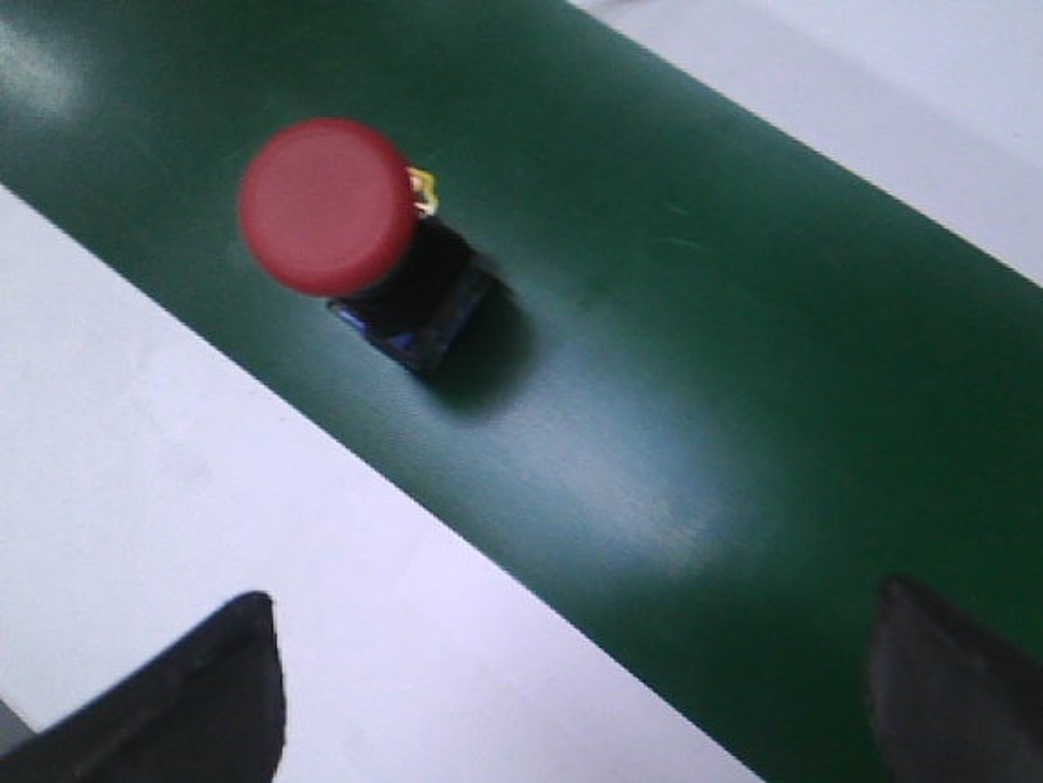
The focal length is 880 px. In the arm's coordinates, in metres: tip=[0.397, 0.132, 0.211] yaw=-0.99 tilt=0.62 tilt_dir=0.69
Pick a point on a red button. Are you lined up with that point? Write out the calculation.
Red button: pixel (317, 215)
Going straight down, the gripper lands at: (628, 650)
Gap right in the picture ≈ -0.044 m
Gap up in the picture ≈ 0.070 m
Picture right, in the arm's axes = (cos(yaw), sin(yaw)) = (cos(-0.99), sin(-0.99)) = (0.549, -0.836)
Picture up, in the arm's axes = (-sin(yaw), cos(yaw)) = (0.836, 0.549)
Move = gap right × picture right + gap up × picture up = -0.044 × (0.549, -0.836) + 0.070 × (0.836, 0.549) = (0.034, 0.075) m
Goal = tip + move = (0.397, 0.132) + (0.034, 0.075) = (0.431, 0.207) m
Distance to move = √(0.034² + 0.075²) = 0.082 m
Lined up (within 0.02 m)? 0.082 ≥ 0.02, so no
